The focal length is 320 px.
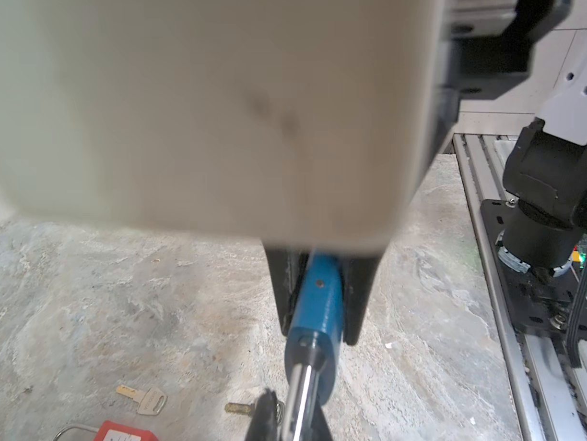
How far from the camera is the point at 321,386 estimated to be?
0.091m

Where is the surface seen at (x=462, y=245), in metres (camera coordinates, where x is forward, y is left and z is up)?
(0.417, -0.214, -0.030)

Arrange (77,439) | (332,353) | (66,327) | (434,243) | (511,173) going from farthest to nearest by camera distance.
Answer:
(434,243) → (66,327) → (511,173) → (77,439) → (332,353)

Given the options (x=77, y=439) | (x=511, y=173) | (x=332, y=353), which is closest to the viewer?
(x=332, y=353)

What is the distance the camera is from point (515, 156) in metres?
0.327

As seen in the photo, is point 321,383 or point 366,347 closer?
point 321,383

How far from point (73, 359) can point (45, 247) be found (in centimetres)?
21.6

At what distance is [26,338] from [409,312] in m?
0.424

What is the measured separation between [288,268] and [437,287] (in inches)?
12.59

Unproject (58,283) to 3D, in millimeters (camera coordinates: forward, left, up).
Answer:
(408, 307, -76)

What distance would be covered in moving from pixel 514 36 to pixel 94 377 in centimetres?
38.9

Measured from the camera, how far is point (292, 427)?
7.2 cm

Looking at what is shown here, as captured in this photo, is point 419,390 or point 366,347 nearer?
point 419,390

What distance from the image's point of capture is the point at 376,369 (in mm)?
304

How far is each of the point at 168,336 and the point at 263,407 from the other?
298 mm

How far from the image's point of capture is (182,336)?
0.340 meters

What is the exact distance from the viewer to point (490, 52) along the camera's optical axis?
0.088m

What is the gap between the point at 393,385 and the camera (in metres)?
0.293

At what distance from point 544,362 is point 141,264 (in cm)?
45.4

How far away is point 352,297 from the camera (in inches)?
4.03

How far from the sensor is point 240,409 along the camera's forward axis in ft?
0.918

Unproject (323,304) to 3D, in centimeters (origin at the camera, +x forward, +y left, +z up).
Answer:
(9.6, -0.9, -2.3)

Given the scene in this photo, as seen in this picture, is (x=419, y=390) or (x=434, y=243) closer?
(x=419, y=390)
